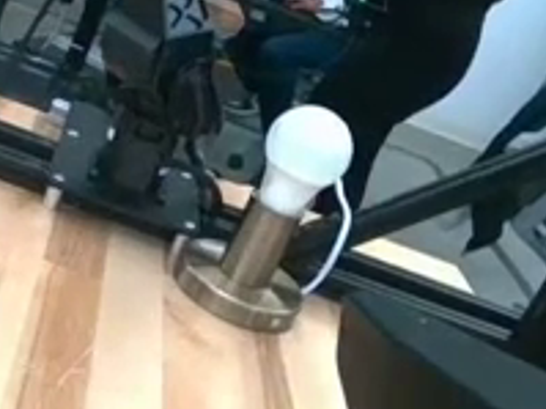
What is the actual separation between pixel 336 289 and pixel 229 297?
0.14 m

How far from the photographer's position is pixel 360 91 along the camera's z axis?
2.28 meters

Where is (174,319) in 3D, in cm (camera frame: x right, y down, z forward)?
(-6.8, 7.8, 60.2)

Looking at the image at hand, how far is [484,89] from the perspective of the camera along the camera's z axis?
4.65 metres

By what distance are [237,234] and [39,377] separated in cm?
22.0

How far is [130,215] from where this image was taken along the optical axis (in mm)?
678

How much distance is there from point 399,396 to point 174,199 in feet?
2.08

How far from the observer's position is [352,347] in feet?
0.35

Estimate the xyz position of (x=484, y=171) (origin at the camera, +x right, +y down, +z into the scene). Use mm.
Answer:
(155, -26, 720)

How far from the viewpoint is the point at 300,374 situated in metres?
0.61

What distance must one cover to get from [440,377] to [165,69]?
0.57 metres

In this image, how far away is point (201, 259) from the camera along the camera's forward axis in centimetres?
66.6

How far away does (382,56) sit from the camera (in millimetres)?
2229

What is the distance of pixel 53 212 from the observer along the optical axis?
2.173ft

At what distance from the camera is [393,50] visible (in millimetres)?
2221

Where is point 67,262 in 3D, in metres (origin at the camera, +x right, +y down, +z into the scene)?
(-0.143, 0.040, 0.605)

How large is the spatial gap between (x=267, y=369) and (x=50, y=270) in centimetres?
15.7
